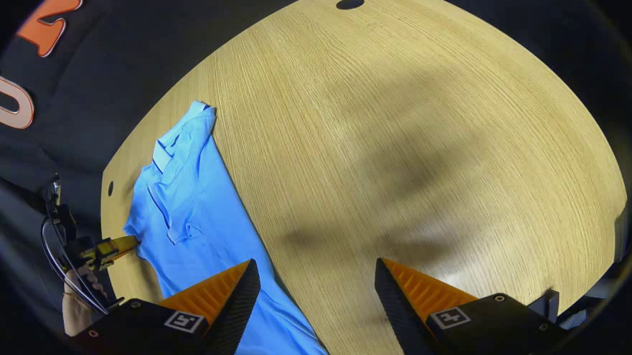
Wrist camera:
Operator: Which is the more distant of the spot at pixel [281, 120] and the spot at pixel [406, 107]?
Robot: Farther: the spot at pixel [281, 120]
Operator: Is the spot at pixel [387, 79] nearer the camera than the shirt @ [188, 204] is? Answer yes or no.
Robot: yes
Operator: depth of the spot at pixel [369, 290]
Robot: Maybe 17.8 centimeters.
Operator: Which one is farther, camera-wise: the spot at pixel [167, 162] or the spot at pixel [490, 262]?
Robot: Probably the spot at pixel [167, 162].
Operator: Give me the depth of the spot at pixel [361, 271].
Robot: The depth is 18.7 centimeters.
